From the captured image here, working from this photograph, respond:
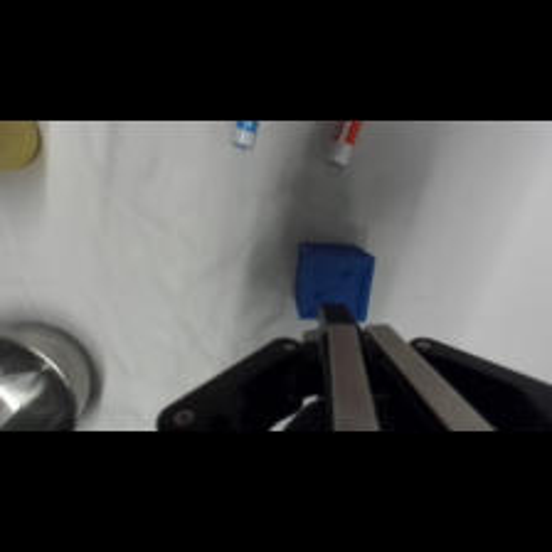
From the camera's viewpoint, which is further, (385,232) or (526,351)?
(526,351)

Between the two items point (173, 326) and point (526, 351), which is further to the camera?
point (526, 351)

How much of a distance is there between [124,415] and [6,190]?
243mm

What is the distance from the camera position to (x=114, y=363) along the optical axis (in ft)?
0.999

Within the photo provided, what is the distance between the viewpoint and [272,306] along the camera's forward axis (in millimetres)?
292

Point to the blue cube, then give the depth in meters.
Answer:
[333,277], 0.232 meters

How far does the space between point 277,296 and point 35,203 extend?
8.97 inches

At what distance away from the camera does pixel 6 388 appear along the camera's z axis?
306 mm

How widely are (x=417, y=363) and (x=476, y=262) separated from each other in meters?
0.247

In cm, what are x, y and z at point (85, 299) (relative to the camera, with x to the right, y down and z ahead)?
(-18.3, 1.9, 28.5)

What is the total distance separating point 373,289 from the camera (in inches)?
11.43

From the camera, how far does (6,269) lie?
0.274 m

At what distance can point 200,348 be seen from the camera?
11.90 inches

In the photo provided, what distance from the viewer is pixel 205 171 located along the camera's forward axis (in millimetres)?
255

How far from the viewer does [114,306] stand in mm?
287

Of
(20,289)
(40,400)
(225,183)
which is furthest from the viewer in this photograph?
(40,400)

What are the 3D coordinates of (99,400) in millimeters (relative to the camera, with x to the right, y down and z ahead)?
(-188, 128, 316)

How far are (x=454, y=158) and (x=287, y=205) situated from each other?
0.151 m
